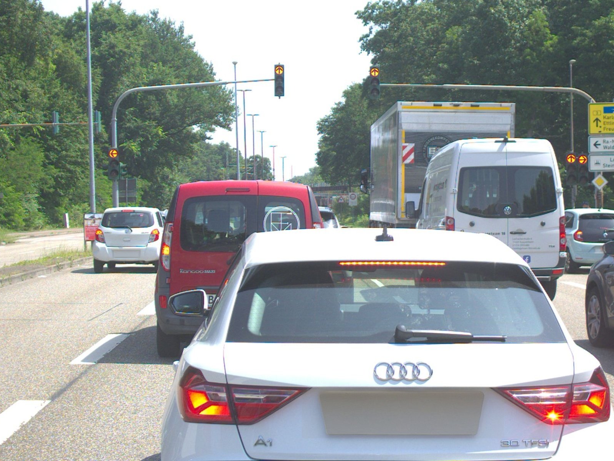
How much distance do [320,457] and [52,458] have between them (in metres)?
3.90

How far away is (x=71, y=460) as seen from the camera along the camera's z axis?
7.96m

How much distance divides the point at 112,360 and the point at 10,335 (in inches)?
112

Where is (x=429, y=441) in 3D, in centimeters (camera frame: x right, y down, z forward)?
(42, 72, 450)

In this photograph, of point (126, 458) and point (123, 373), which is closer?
point (126, 458)

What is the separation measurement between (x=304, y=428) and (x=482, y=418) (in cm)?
63

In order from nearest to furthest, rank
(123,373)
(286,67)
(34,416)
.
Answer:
(34,416) → (123,373) → (286,67)

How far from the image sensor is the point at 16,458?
795 cm

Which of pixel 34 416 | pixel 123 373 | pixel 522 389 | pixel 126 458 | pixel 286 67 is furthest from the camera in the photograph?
pixel 286 67

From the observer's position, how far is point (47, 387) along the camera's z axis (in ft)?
36.1

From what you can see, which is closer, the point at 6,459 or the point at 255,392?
the point at 255,392

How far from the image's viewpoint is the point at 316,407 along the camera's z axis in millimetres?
4490

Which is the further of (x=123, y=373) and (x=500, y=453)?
(x=123, y=373)

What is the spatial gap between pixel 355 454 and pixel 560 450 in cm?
71

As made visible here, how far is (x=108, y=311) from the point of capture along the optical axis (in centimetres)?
1916

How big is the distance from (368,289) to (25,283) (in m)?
21.8

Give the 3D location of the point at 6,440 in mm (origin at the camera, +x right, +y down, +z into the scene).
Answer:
(-1966, 1360, 8609)

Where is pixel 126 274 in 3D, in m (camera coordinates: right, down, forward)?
(-3.93, 0.96, 28.64)

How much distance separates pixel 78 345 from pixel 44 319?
138 inches

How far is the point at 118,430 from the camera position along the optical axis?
9.03 metres

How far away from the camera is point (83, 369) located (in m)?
12.2

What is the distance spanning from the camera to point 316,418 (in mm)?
4477

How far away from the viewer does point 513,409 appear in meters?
4.50
